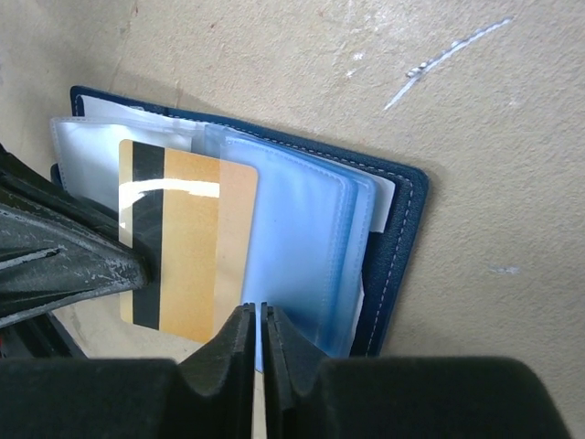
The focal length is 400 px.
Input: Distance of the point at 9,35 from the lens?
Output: 217 mm, roughly.
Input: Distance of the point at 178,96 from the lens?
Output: 160 mm, roughly.
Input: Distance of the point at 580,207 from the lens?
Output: 100 mm, roughly.
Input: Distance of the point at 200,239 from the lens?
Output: 151 mm, roughly.
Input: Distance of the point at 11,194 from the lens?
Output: 142 mm, roughly.
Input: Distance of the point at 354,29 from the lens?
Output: 117 mm, roughly.
